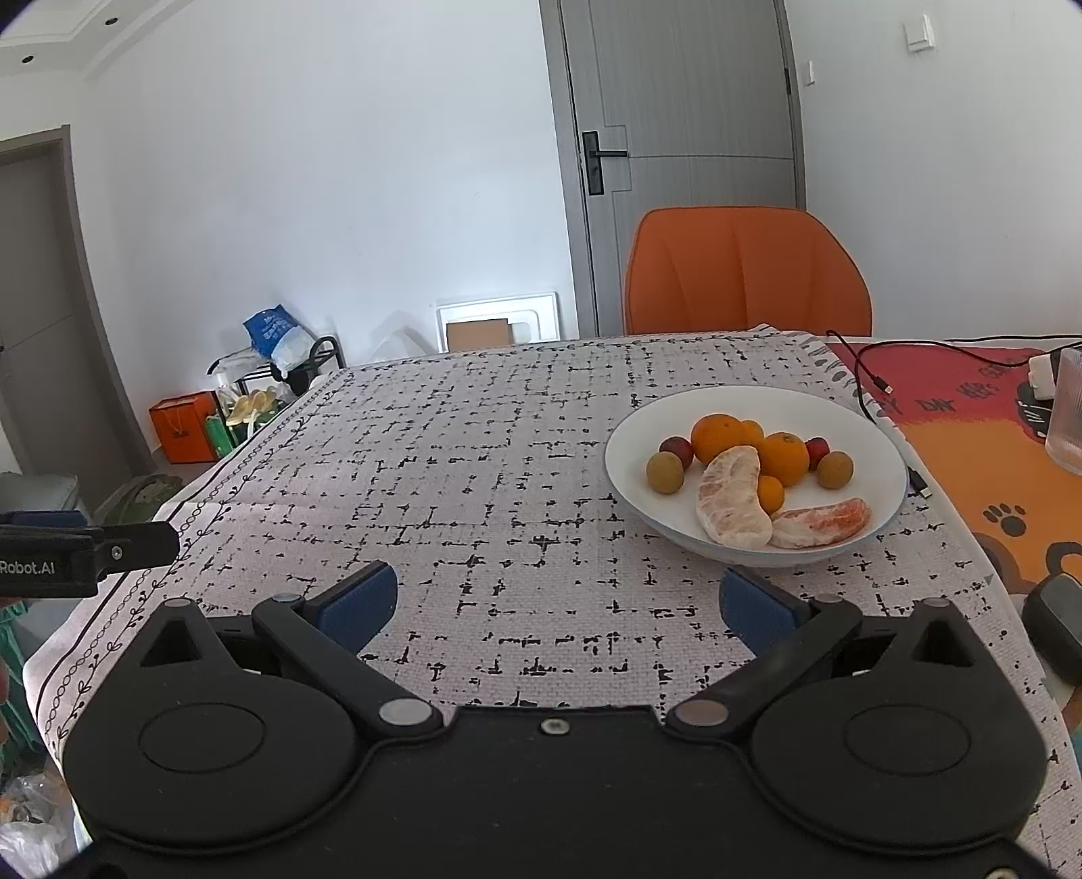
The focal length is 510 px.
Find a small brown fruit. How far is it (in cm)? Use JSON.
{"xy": [663, 468], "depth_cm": 33.0}
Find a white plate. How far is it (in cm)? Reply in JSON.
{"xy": [880, 480], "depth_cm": 28.1}
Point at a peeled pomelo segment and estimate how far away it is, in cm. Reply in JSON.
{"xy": [734, 520], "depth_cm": 27.3}
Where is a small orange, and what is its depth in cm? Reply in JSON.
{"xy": [783, 453], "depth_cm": 31.4}
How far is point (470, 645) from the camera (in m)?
0.249
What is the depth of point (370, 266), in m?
1.798
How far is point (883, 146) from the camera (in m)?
0.928
